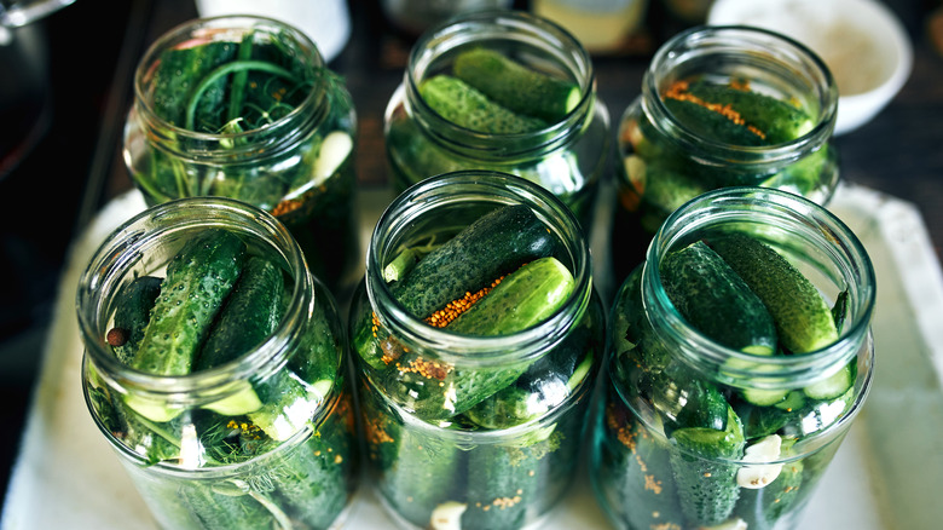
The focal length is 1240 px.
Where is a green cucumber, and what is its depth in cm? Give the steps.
Pixel: (493, 318)
Endpoints: (409, 408), (563, 268)
Apparent span = √((563 - 409)² + (408 - 268)²) = 208 px
True span ≈ 8.0 cm
Depth = focal length · true span / apparent span = 1240 · 8.0 / 208 = 47.7 cm
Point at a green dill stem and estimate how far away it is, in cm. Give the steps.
Pixel: (226, 71)
Endpoints: (187, 102), (275, 64)
Apparent span = √((275 - 187)² + (102 - 64)²) = 96 px
True span ≈ 4.2 cm
Depth = focal length · true span / apparent span = 1240 · 4.2 / 96 = 54.2 cm
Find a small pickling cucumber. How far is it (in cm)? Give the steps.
Pixel: (186, 311)
Endpoints: (140, 413), (223, 231)
Apparent span = √((223 - 140)² + (413 - 231)²) = 200 px
True span ≈ 7.7 cm
Depth = focal length · true span / apparent span = 1240 · 7.7 / 200 = 47.7 cm
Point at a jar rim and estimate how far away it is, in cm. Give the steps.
Pixel: (151, 237)
Endpoints: (81, 329), (304, 259)
Apparent span = √((304 - 81)² + (329 - 259)²) = 234 px
True span ≈ 9.2 cm
Depth = focal length · true span / apparent span = 1240 · 9.2 / 234 = 48.8 cm
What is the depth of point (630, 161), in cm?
57.1
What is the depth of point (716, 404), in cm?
47.1
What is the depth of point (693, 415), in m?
0.476
